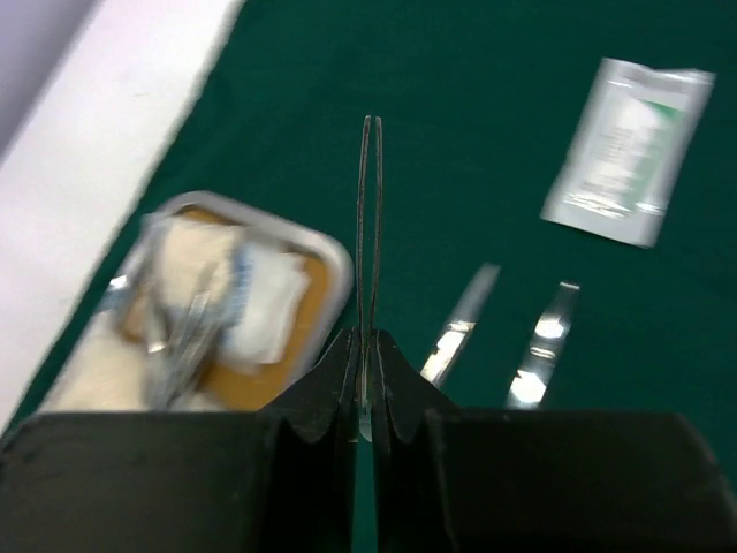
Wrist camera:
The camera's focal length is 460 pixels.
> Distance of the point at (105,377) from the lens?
I'd estimate 335mm.
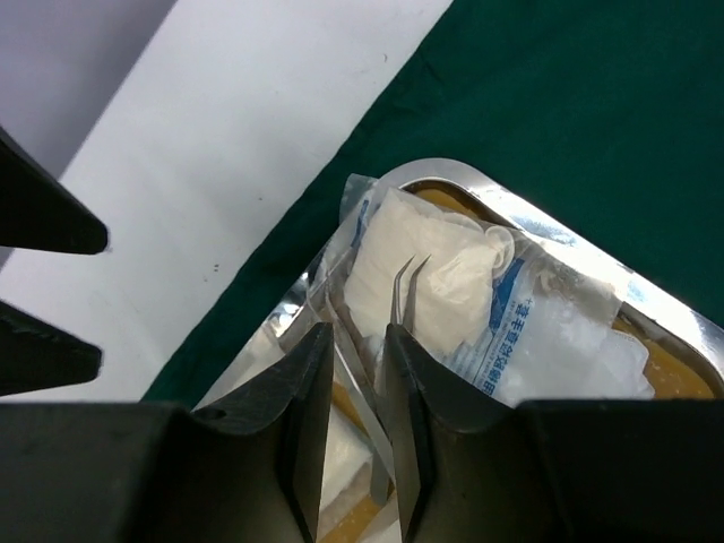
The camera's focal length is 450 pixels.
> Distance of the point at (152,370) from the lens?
I'd estimate 287mm.
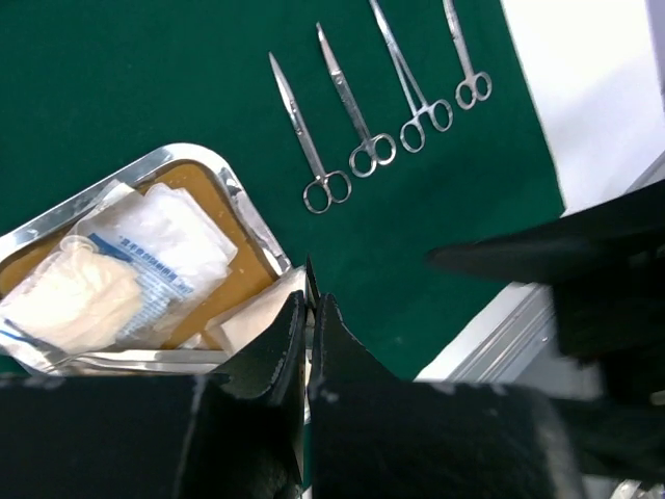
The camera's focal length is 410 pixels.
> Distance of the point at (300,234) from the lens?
I'd estimate 361mm.
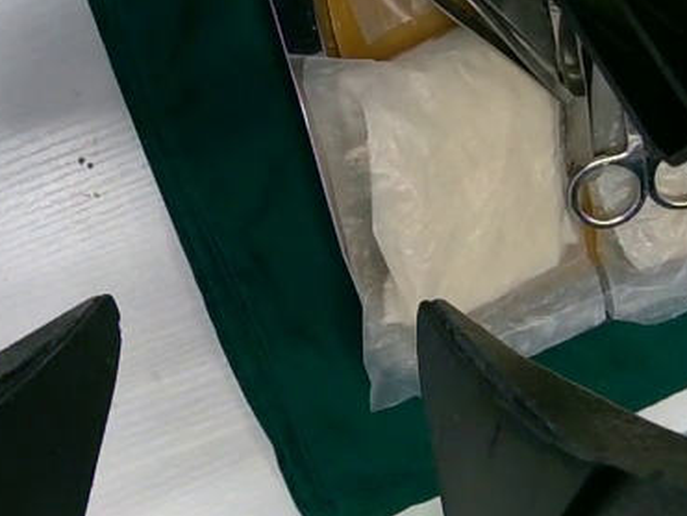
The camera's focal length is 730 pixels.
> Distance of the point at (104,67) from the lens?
I'd estimate 200mm.
